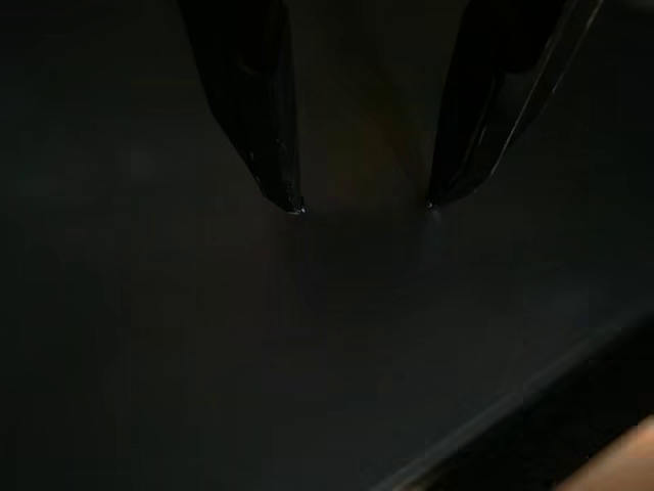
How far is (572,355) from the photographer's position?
95 millimetres

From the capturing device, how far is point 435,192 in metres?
0.090

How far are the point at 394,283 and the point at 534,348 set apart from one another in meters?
0.037

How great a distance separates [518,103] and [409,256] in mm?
47

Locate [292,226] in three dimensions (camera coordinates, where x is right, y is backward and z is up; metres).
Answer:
(-0.009, -0.102, 0.007)

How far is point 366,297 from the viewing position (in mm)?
99

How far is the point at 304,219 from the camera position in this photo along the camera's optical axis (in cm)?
10.2

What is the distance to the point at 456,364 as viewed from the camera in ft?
0.309

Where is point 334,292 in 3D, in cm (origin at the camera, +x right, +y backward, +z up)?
(0.2, -9.9, -0.9)

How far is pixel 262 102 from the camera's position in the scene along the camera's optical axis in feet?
0.221

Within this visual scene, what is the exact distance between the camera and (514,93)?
64 mm

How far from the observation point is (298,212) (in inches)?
3.77

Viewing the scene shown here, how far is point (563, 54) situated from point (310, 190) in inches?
2.40

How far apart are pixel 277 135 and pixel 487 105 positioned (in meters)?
0.037

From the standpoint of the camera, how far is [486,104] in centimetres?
6.8

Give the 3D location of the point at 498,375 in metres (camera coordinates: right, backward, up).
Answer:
(0.040, -0.093, -0.028)

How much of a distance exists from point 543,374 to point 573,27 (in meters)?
0.073
